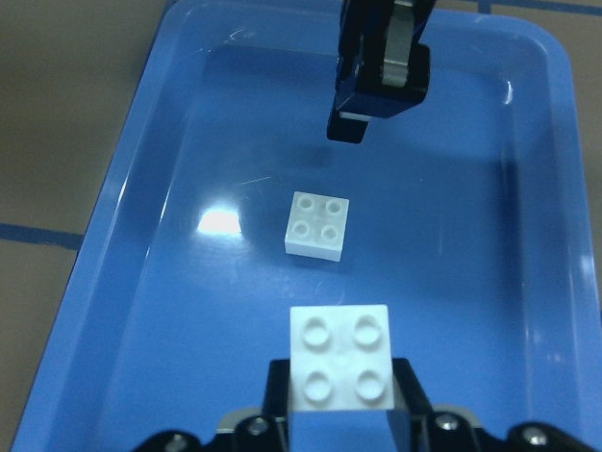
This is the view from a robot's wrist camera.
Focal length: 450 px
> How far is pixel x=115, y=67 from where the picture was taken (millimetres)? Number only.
313
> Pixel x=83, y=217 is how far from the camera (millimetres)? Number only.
270
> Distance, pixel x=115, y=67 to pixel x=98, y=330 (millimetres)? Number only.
186
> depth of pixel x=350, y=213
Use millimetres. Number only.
268
